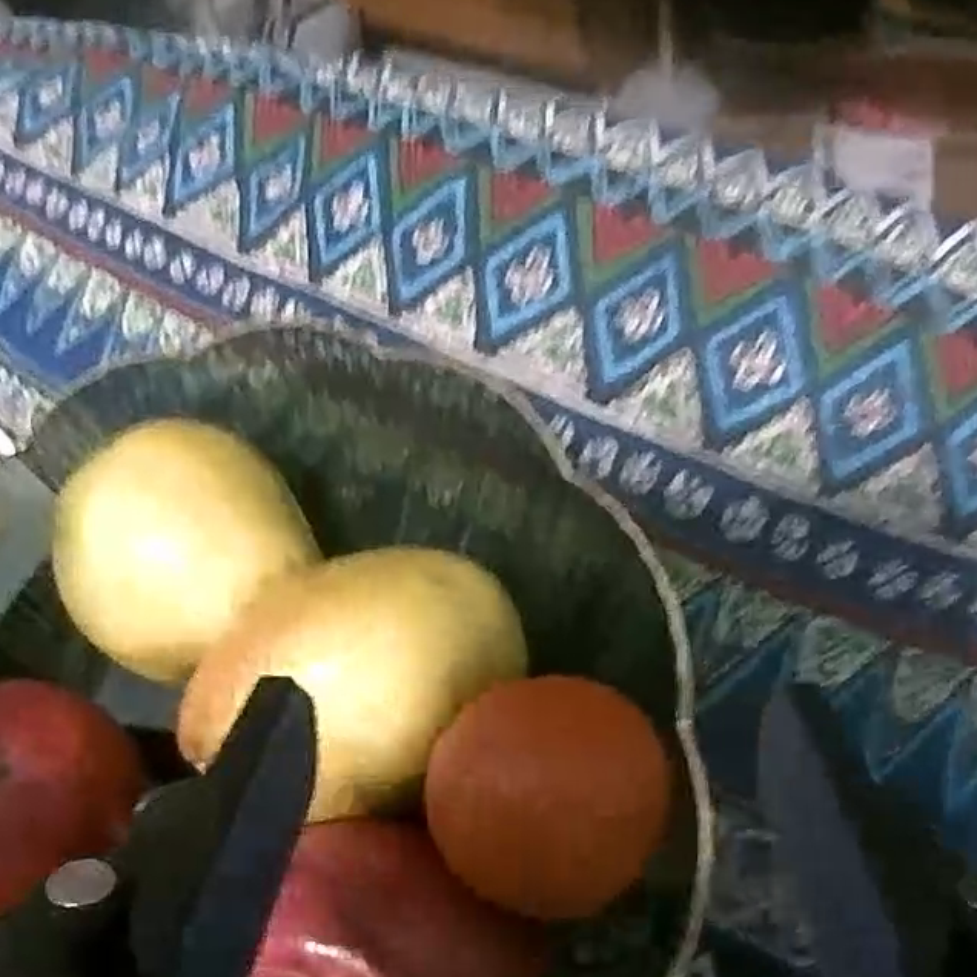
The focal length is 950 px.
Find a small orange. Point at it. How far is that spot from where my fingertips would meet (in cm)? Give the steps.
Where the fingertips would meet: pixel (542, 728), depth ≈ 12.9 cm
Small orange: pixel (544, 793), depth ≈ 16.3 cm
Forward = object depth - fingertip depth = 16.3 - 12.9 = 3.4 cm
Right of the fingertips ≈ 0.1 cm
Down from the fingertips ≈ 2.2 cm
Straight-line distance = sqrt(forward^2 + right^2 + down^2) = sqrt(3.4^2 + 0.1^2 + 2.2^2) = 4.1 cm
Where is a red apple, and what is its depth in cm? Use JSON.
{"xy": [23, 779], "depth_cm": 19.6}
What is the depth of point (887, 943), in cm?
7.1
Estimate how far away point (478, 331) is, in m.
0.28
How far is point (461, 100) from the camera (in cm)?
29.9
